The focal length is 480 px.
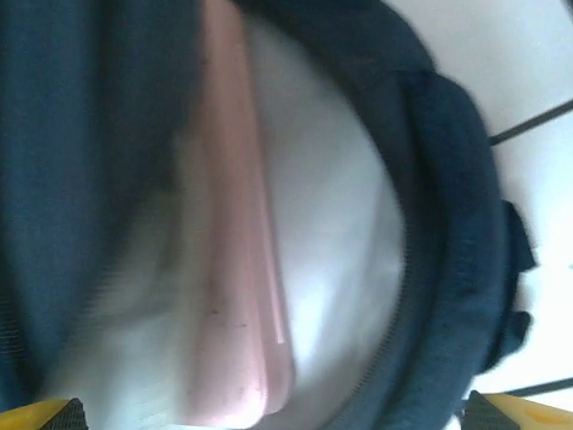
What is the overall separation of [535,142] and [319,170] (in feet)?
0.310

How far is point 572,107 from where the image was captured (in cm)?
19.1

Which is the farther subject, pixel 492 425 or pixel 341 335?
pixel 341 335

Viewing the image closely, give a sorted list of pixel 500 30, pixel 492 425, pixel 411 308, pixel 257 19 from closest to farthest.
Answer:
pixel 492 425 → pixel 411 308 → pixel 500 30 → pixel 257 19

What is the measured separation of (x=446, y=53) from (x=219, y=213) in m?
0.122

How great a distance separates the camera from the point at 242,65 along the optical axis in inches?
9.66

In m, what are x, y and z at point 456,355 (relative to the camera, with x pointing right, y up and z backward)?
(0.059, -0.049, -0.165)

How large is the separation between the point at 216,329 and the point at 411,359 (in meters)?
0.091

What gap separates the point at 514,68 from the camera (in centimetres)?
20.1

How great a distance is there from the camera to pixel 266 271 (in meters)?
0.229

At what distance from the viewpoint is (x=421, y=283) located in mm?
166

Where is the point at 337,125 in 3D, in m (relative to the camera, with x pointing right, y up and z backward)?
(0.025, 0.043, -0.238)

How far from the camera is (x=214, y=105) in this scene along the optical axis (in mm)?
228

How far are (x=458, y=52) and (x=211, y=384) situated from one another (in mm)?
184

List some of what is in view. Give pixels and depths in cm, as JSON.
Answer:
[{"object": "pink rounded flat case", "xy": [241, 302], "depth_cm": 21.4}]

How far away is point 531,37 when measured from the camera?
0.653 feet

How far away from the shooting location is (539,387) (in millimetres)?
190

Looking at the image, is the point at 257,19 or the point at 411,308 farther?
the point at 257,19
